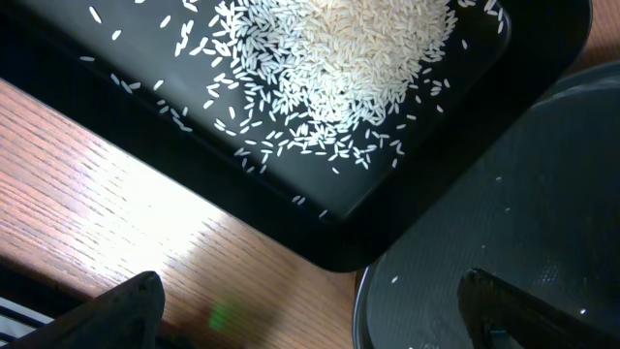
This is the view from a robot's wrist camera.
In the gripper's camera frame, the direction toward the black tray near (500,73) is up.
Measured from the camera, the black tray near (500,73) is 0.186 meters away.
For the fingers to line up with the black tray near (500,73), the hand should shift 0.112 meters to the right.
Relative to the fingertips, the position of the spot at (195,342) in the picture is lower.
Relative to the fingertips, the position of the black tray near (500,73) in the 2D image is higher.
